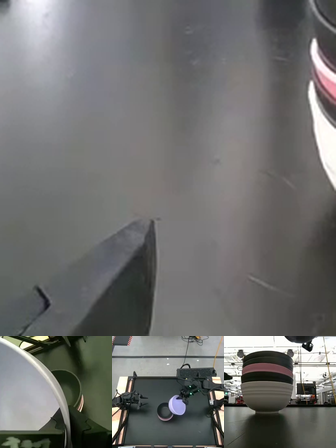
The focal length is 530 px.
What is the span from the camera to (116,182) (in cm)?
35.0

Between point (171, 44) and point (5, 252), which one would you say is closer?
point (5, 252)

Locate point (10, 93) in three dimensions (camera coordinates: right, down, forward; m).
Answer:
(-0.131, -0.063, 0.458)

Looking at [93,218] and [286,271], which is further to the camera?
[93,218]

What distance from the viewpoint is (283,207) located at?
31.6cm

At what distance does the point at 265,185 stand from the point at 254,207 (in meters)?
0.022

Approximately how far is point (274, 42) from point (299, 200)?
238 millimetres

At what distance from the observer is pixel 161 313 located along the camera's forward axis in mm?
262

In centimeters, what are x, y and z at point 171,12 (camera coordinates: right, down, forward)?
(0.5, -17.5, 58.7)

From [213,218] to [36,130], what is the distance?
0.167 metres

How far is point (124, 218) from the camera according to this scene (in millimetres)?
321

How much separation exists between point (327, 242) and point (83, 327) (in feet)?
0.804

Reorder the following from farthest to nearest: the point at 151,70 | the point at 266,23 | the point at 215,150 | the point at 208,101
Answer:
the point at 266,23 > the point at 151,70 > the point at 208,101 > the point at 215,150

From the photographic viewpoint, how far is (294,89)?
1.409ft

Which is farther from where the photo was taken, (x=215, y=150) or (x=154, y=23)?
(x=154, y=23)

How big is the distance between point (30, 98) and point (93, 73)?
0.060 metres

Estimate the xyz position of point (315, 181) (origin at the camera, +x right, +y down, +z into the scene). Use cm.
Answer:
(9.6, 0.8, 33.3)

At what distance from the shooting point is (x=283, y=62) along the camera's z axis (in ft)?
1.541

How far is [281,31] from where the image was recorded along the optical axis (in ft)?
1.732

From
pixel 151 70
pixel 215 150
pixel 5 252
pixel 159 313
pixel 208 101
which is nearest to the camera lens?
pixel 159 313

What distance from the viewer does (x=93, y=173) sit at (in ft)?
1.180

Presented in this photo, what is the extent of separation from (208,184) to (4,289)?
0.135m

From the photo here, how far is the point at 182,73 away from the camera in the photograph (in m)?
0.465
